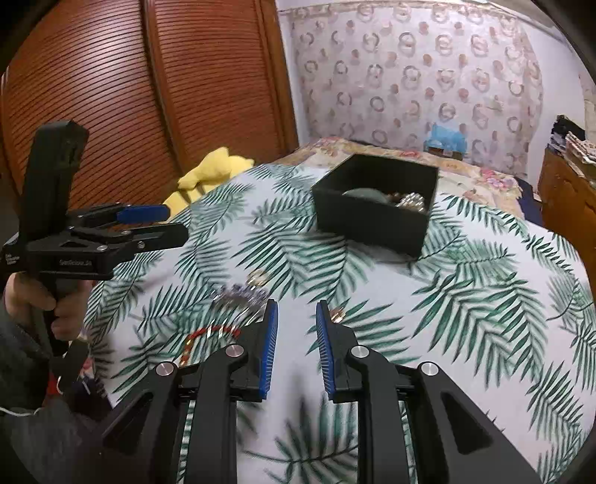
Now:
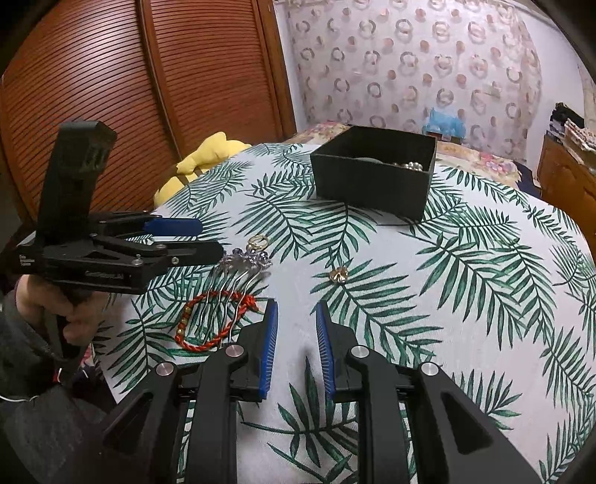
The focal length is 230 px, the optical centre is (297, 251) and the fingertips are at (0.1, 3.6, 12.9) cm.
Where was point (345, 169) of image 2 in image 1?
[346, 205]
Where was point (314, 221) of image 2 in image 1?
[313, 256]
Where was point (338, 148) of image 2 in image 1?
[339, 179]
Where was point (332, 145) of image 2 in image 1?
[333, 176]
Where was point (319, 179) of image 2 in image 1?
[320, 213]
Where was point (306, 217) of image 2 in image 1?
[305, 252]
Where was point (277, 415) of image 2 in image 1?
[273, 446]
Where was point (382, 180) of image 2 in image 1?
[382, 217]
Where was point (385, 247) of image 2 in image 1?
[382, 286]
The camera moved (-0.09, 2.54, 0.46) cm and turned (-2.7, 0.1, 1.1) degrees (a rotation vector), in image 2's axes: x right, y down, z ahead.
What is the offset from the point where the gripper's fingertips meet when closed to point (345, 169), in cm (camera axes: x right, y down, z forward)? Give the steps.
Same point in image 1: (346, 205)
Lens distortion: too large to triangulate
Depth by eye ~ 22.2 cm
Right of the camera ~ 4.9 cm
Down from the camera ~ -8.4 cm
From the fingertips = (right, down, depth) - fingertips = (4.9, -8.4, 22.2) - (0.1, 3.6, 12.9) = (4.8, -12.0, 9.3) cm
Between the fingers? no
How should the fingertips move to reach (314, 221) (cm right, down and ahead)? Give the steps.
Same point in image 1: (313, 256)
Lens distortion: small
Without the rotation = (313, 256) rotated by (2.7, -0.1, -1.1) degrees = (313, 245)
Disparity in y = 245 - 221 = 24 px
Pixels from centre = 245 - 251 = -6 px
Depth = (focal length * move down - pixels from centre * move ahead) / disparity = (230 * 2.54 - (-6) * 0.46) / 24 = (584.2 - (-2.76)) / 24 = 586.96 / 24 = 24.5 cm
Right of the camera = (x - centre x) * depth / focal length = (314 - 297) * 24.5 / 230 = 1.8 cm
Down from the camera = (y - centre y) * depth / focal length = (221 - 251) * 24.5 / 230 = -3.2 cm
From the fingertips = (right, down, depth) - fingertips = (1.8, -3.2, 24.5) - (0.1, 3.6, 12.9) = (1.7, -6.8, 11.6) cm
Between the fingers? no
